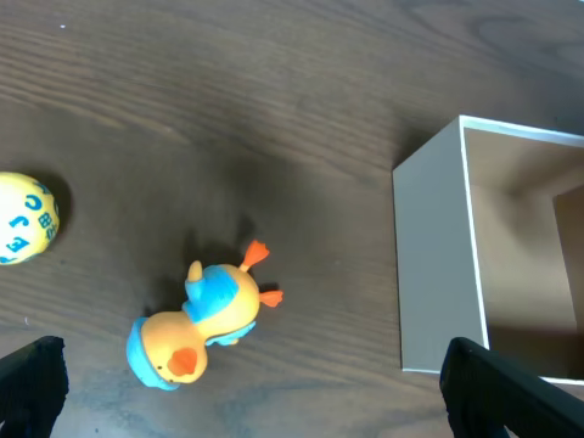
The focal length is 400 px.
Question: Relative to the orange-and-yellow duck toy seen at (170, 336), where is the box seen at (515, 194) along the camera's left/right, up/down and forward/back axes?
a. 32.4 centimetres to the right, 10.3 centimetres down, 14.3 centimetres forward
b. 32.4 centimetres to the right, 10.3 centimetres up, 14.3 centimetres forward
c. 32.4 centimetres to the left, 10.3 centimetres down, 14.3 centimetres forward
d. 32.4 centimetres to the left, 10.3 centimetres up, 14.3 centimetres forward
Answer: b

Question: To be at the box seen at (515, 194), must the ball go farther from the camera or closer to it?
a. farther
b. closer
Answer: a

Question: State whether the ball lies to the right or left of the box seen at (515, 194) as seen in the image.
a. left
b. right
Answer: a

